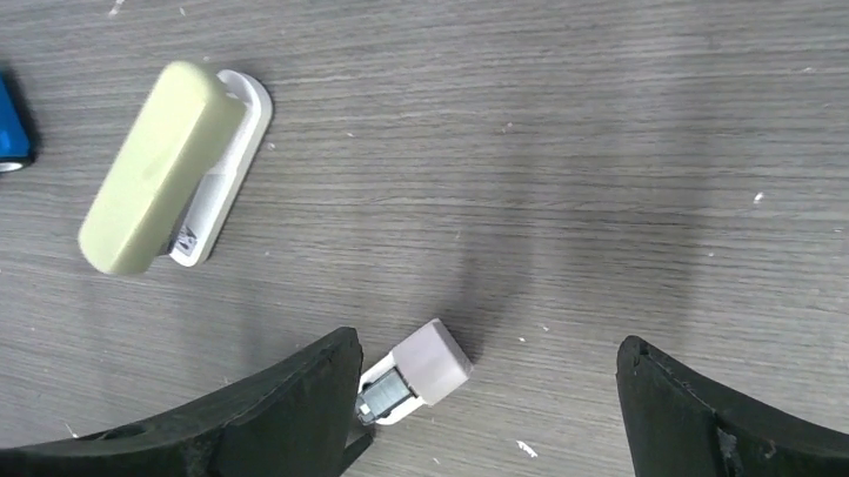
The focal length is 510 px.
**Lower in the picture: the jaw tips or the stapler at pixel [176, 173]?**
The jaw tips are lower in the picture.

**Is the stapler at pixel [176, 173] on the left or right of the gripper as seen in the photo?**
The lateral correction needed for the stapler at pixel [176, 173] is to the left.

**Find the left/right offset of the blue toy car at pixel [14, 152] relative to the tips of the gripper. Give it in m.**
The lateral offset of the blue toy car at pixel [14, 152] from the gripper fingertips is 0.268 metres to the left.

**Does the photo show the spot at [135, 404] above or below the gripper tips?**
The spot at [135, 404] appears below the gripper tips in the photo.

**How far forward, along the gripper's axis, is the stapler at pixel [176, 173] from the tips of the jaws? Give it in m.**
Looking down the gripper's axis, the fingertips are behind the stapler at pixel [176, 173] by 0.088 metres.

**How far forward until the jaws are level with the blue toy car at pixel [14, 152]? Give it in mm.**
Depth-wise, along the approach, the blue toy car at pixel [14, 152] lies in front of the fingers by 154 millimetres.

